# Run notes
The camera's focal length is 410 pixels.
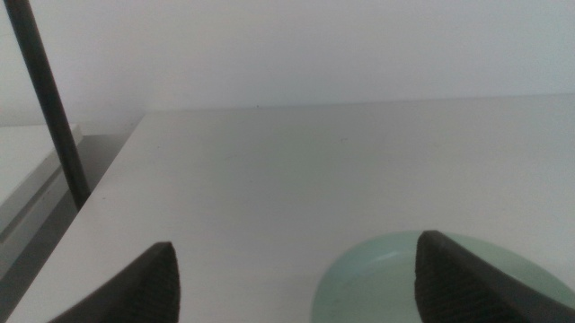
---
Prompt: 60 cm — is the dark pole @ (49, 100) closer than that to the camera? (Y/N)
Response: Y

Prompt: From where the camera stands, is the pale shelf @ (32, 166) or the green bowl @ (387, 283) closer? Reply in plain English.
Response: The green bowl, it seems.

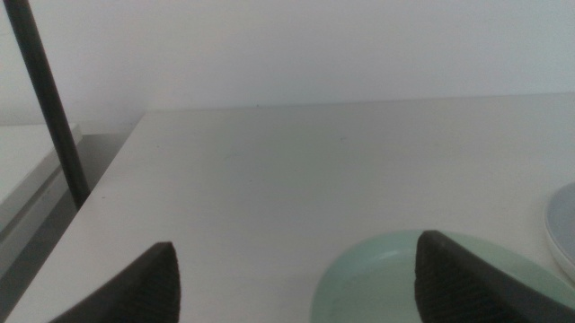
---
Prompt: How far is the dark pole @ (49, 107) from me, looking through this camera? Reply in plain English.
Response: Its depth is about 38 cm.

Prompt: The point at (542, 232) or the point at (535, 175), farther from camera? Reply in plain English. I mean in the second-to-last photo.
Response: I'd go with the point at (535, 175).

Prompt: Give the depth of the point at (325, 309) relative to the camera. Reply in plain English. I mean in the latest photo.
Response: Its depth is about 29 cm.

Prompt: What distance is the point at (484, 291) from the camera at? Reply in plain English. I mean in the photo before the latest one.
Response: 8 cm.

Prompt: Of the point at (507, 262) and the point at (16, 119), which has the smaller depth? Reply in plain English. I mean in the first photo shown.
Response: The closer one is the point at (507, 262).

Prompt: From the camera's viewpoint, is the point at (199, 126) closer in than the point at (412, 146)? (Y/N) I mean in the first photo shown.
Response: N

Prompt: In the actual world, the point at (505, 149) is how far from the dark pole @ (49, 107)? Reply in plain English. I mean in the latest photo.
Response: roughly 49 cm

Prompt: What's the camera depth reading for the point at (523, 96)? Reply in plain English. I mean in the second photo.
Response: The point at (523, 96) sits about 64 cm away.

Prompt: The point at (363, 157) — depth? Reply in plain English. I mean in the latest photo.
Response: I'd say 49 cm.

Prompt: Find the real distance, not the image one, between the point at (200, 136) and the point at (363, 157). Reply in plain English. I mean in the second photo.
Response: Estimated: 22 cm.

